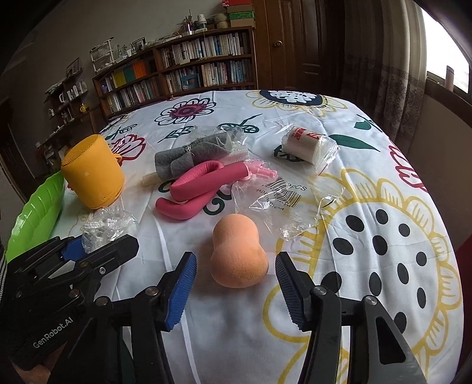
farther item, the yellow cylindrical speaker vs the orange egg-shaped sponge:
yellow cylindrical speaker
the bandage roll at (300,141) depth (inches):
7
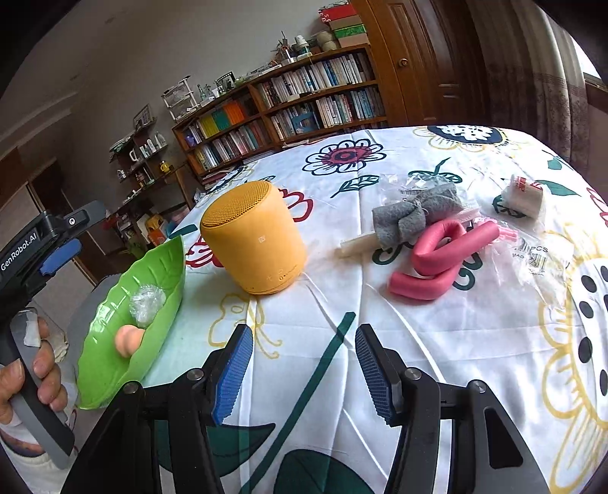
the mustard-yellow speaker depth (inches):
6
